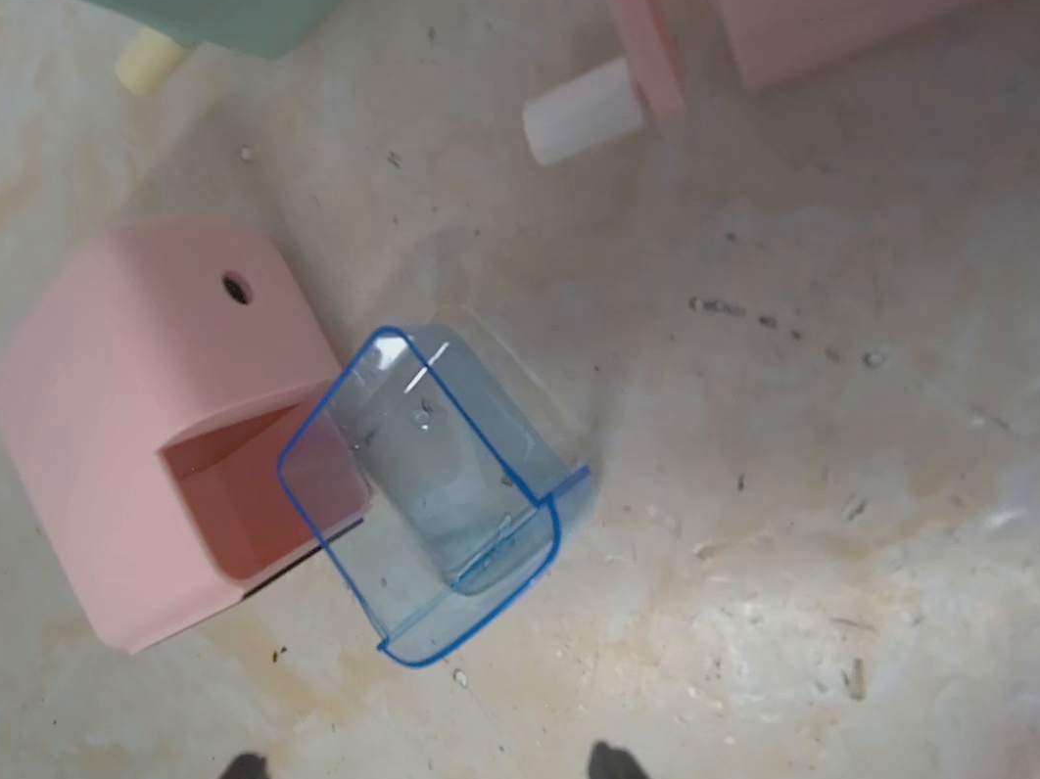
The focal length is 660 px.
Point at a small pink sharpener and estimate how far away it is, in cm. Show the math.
Pixel: (165, 369)
Endpoints: (86, 243), (260, 582)
Size in the image = sqrt((260 - 86)**2 + (582 - 243)**2) = 381 px
True size ~ 7.4 cm
Depth = focal length * true size / size in the image = 660 * 7.4 / 381 = 12.8 cm
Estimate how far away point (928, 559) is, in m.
0.123
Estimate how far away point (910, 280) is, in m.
0.116
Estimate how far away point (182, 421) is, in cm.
12.7
